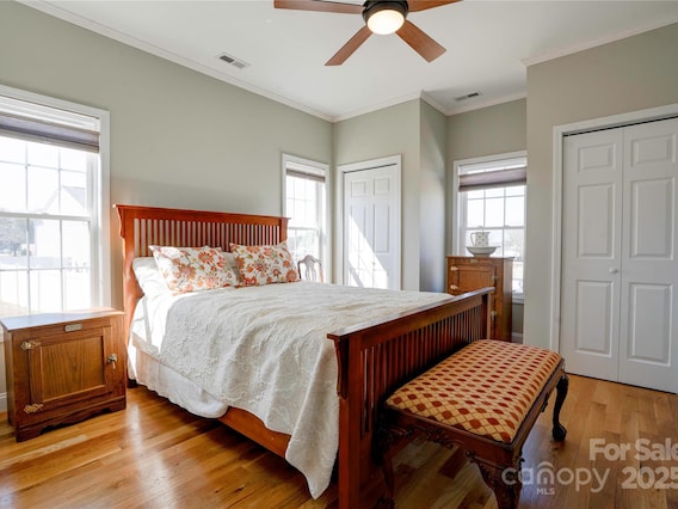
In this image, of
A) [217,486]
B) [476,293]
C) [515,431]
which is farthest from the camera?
[476,293]

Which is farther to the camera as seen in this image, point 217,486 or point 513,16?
point 513,16

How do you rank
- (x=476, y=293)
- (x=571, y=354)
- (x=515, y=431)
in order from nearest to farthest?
(x=515, y=431), (x=476, y=293), (x=571, y=354)

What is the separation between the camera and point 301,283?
337 centimetres

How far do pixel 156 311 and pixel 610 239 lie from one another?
361cm

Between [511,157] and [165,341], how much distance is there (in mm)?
3988

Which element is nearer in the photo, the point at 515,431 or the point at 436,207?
the point at 515,431

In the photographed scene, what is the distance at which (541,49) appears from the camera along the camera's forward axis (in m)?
3.27

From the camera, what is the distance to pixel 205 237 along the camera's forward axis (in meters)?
3.46

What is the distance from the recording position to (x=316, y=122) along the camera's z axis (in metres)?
4.80

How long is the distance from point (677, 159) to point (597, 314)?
132 cm

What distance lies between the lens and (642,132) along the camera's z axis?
299 cm

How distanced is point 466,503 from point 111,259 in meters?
2.93

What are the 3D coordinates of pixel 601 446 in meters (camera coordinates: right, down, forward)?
(1.47, 1.07, 2.12)

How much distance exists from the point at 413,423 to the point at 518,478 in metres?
0.39

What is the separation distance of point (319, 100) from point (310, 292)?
8.68 feet

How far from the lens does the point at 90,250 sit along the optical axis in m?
2.90

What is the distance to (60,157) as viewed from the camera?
277 centimetres

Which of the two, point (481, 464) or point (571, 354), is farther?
point (571, 354)

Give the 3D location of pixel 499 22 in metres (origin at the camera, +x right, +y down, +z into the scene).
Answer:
(1.23, -1.78, 2.88)

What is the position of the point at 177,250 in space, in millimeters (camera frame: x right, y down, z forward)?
(-1270, -33, 2881)

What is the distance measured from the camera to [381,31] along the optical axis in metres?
2.24

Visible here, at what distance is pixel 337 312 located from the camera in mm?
2018
